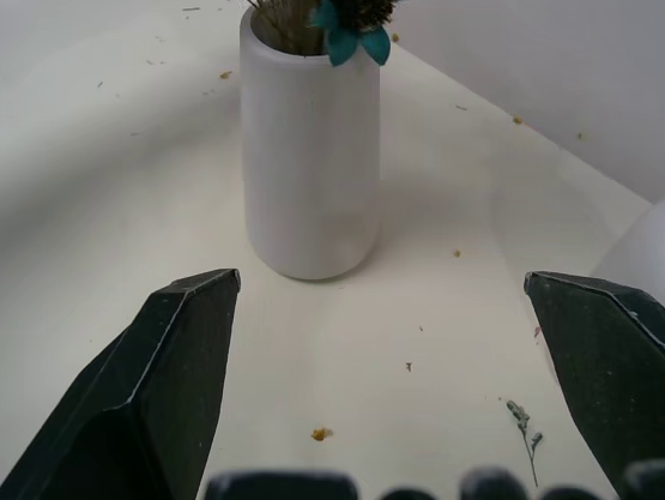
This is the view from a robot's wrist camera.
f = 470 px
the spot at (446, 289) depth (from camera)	28.5 cm.
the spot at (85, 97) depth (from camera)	35.7 cm.
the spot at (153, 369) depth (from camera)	6.3 cm.
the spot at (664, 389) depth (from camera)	6.3 cm.
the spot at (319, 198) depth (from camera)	22.3 cm.
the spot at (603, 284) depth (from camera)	8.1 cm.
